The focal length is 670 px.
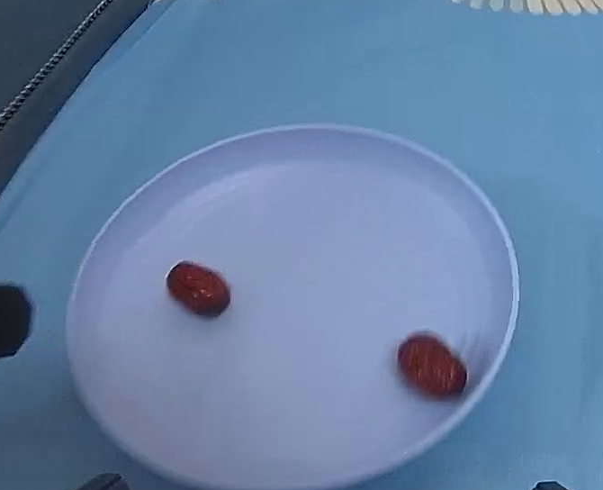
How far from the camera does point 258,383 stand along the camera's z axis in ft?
0.917

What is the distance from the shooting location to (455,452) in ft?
0.815

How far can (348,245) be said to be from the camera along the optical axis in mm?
320

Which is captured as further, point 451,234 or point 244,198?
point 244,198

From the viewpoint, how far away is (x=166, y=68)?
1.479ft

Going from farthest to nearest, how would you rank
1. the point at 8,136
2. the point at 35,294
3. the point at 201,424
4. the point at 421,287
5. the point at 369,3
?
the point at 369,3
the point at 8,136
the point at 35,294
the point at 421,287
the point at 201,424

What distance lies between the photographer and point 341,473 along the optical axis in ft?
0.757

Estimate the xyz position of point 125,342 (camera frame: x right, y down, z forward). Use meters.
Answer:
(-0.080, 0.043, 0.297)

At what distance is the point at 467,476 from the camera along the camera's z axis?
24.1cm

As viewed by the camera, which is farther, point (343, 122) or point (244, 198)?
point (343, 122)

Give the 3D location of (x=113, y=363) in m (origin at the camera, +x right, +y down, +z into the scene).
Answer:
(-0.084, 0.051, 0.288)

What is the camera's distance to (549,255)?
1.012 ft

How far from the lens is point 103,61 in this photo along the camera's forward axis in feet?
1.519

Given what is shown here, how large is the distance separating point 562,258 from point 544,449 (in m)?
0.101

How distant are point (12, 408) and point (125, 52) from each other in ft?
0.926

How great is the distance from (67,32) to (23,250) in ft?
0.596

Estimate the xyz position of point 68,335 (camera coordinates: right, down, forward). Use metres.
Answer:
(-0.101, 0.037, 0.278)

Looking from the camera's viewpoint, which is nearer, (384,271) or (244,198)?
(384,271)

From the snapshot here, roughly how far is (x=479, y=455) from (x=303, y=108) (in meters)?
0.240

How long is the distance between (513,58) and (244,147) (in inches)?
7.55

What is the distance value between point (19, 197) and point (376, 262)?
0.216 metres

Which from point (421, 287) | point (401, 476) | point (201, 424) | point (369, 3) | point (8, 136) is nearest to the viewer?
point (401, 476)

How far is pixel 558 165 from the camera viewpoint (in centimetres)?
34.7
